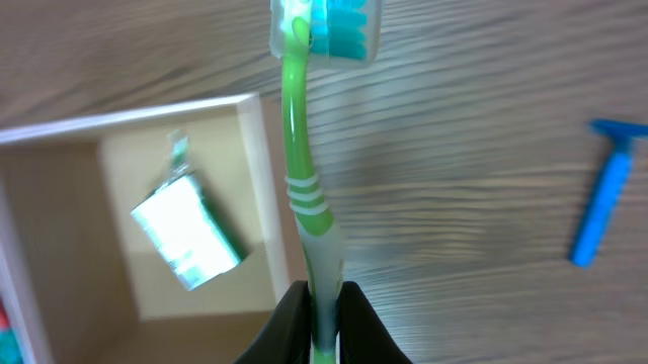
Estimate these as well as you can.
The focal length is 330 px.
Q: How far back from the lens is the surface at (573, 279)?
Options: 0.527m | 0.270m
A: 0.270m
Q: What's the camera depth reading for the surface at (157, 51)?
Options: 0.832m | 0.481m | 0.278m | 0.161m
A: 0.278m
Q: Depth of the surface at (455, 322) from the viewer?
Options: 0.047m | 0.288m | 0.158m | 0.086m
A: 0.288m
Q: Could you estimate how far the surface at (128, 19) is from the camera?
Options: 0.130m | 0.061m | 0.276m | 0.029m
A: 0.276m
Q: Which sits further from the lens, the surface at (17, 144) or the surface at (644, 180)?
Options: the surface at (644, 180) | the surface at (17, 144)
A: the surface at (644, 180)
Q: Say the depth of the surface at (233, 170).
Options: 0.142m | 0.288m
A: 0.288m
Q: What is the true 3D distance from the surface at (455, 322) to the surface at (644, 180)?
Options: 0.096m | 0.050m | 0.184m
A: 0.184m
